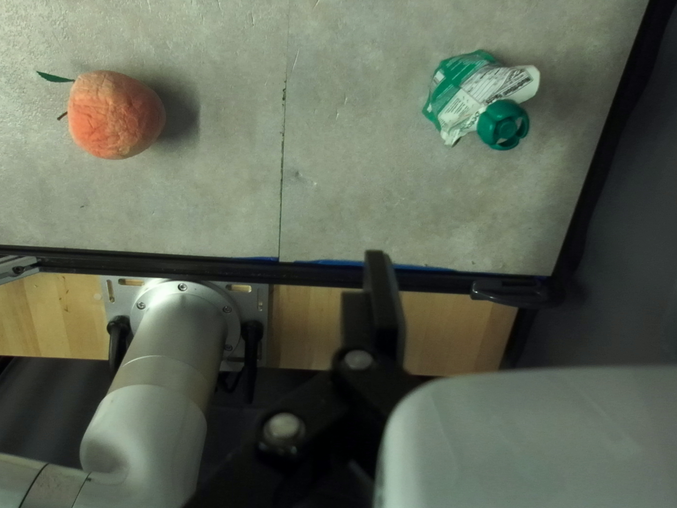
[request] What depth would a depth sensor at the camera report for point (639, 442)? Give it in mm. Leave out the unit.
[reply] 71
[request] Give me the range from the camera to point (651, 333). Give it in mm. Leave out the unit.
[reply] 454
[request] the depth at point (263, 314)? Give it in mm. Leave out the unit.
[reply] 582
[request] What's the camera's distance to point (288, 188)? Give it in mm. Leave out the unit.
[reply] 508
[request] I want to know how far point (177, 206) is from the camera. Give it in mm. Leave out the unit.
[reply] 513
